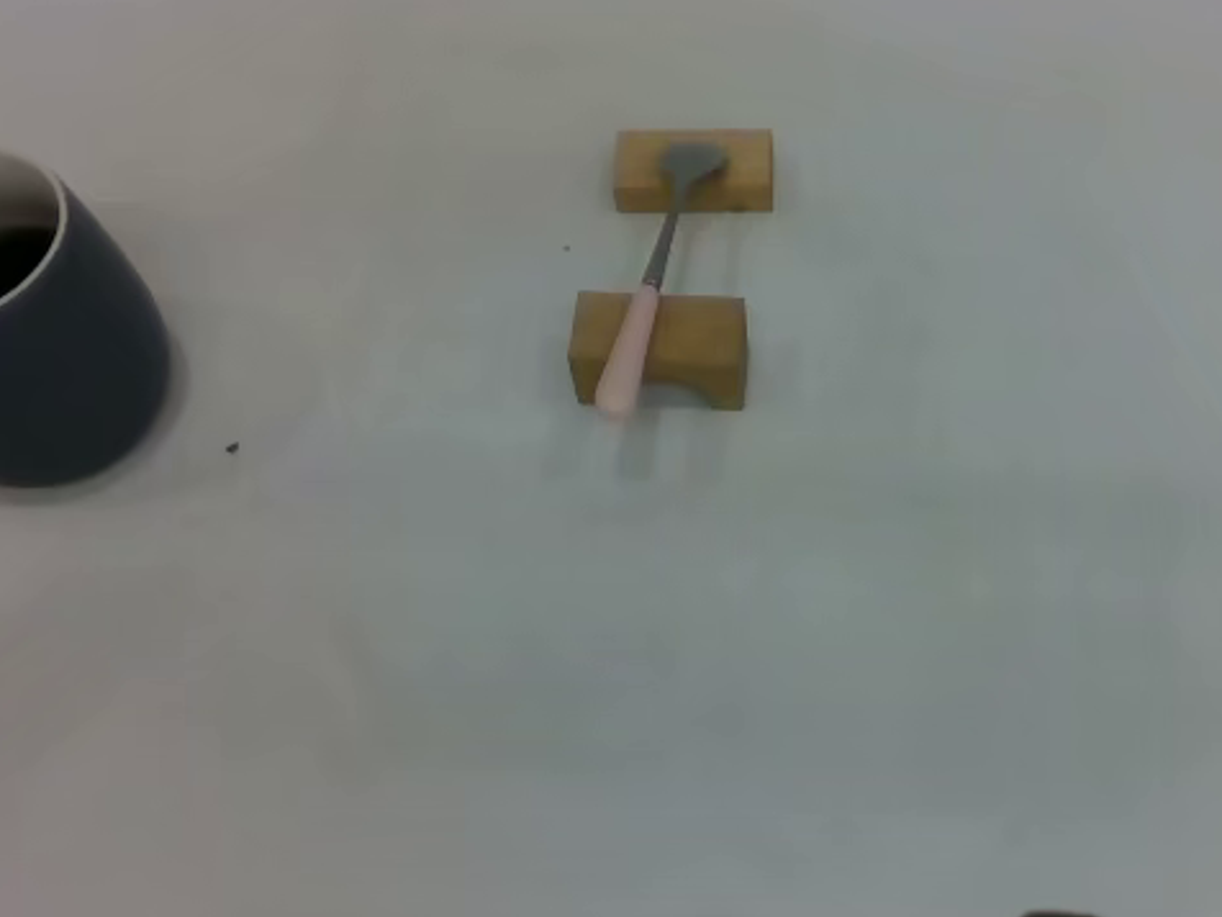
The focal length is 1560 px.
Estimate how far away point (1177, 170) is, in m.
0.619
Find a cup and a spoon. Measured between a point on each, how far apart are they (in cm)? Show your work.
Cup: at (65, 353), depth ≈ 50.4 cm
Spoon: at (640, 309), depth ≈ 54.8 cm
Gap in the image plane ≈ 18.1 cm
Depth gap = 54.8 - 50.4 = 4.4 cm
Straight-line distance = √(gap in the image plane² + depth gap²) = √(18.1² + 4.4²) = 18.6 cm
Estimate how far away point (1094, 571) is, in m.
0.531
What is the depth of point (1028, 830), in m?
0.486
